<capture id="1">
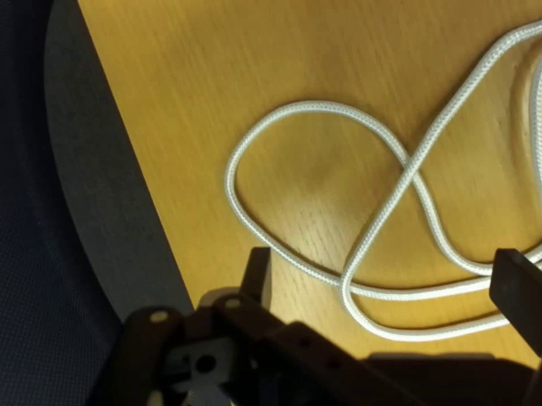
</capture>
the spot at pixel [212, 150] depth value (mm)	248
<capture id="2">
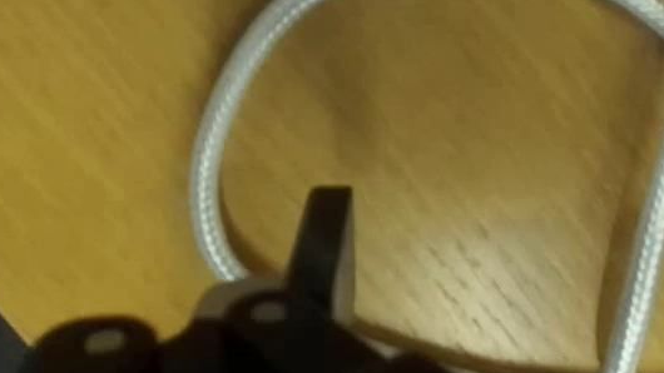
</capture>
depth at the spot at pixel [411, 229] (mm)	192
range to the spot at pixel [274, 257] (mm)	199
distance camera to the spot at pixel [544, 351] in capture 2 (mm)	197
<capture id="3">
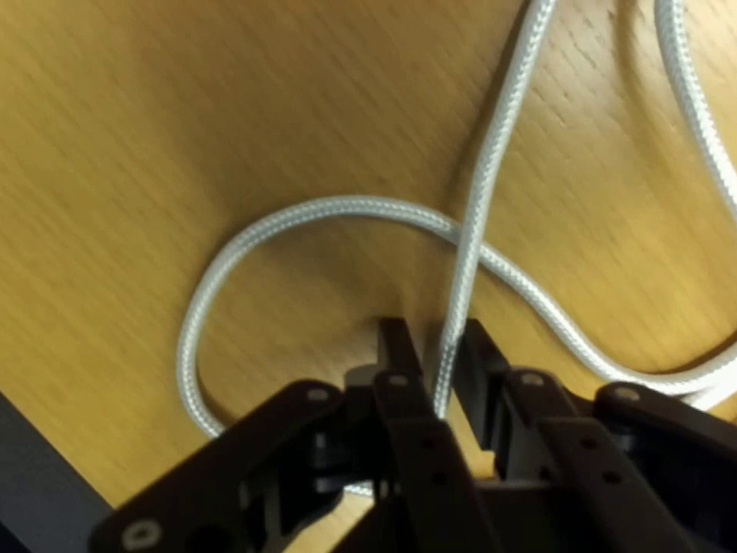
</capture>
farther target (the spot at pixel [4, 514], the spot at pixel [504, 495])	spot at pixel [4, 514]
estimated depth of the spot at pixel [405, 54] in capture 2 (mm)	178
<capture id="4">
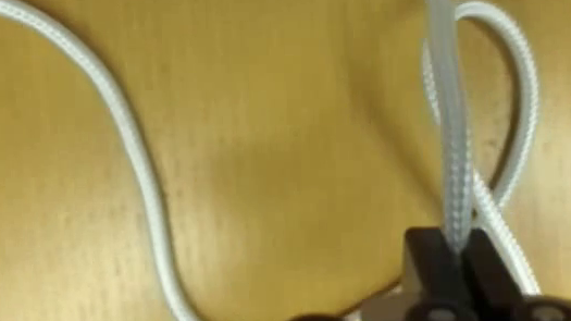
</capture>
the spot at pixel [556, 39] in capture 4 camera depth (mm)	249
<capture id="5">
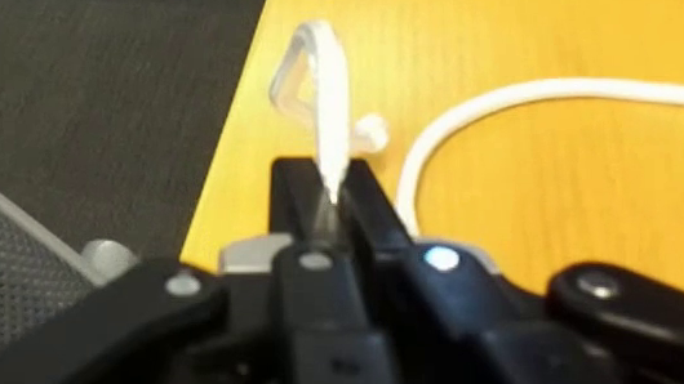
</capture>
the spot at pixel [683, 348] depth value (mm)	120
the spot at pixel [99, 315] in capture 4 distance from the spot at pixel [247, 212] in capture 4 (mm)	58
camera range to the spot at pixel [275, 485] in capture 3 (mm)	103
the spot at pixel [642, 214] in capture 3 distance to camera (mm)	168
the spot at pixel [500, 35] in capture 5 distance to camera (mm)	356
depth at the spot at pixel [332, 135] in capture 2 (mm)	187
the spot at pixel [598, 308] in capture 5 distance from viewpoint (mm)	126
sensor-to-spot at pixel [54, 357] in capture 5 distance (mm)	104
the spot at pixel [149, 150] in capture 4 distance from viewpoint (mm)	251
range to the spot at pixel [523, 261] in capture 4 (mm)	254
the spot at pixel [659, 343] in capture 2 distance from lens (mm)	192
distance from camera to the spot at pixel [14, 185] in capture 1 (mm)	342
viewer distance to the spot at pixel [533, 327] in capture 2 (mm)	196
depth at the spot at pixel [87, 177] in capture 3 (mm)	162
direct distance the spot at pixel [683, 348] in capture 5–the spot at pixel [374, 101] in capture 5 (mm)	225
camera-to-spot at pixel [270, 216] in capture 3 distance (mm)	164
